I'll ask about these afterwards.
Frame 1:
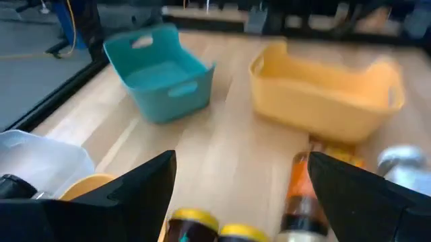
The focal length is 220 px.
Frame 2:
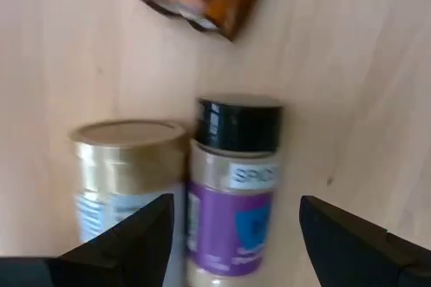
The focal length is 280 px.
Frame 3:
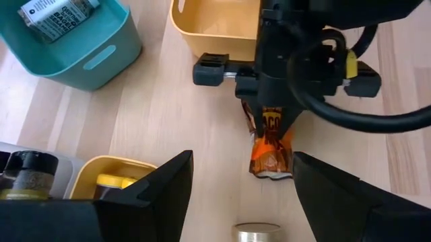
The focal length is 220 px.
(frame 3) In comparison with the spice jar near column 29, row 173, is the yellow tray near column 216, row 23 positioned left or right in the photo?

Right

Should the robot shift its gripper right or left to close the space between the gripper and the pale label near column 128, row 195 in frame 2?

Left

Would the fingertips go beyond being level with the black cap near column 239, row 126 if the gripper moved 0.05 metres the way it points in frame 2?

Yes

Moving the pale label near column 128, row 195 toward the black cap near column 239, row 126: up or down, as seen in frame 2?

Up

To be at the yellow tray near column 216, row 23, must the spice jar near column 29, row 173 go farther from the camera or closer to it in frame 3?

Farther

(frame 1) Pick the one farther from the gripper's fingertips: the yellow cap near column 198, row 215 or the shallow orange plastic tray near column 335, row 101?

The shallow orange plastic tray

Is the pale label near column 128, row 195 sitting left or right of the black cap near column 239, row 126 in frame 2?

Left

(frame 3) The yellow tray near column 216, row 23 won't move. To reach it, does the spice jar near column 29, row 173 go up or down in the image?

Up

